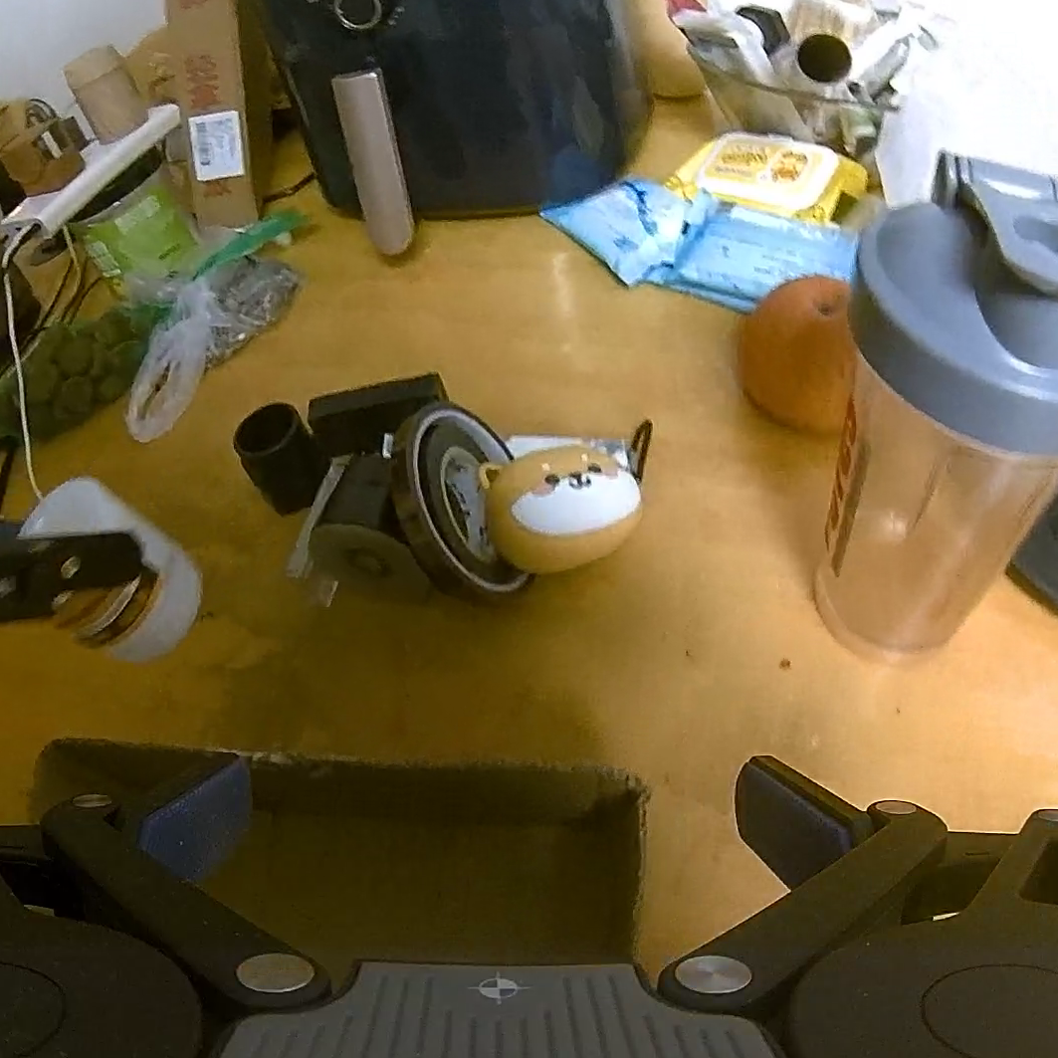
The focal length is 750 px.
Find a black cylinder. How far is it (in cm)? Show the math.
Position in the image: (282, 457)
Edges: (251, 479), (314, 437)
Size in the image = sqrt((314 - 251)**2 + (479 - 437)**2) = 76 px
Real size ~ 4.0 cm
Distance = focal length * real size / size in the image = 750 * 4.0 / 76 = 39.5 cm
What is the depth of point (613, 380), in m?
0.40
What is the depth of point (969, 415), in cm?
15.7
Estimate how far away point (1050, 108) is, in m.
0.26
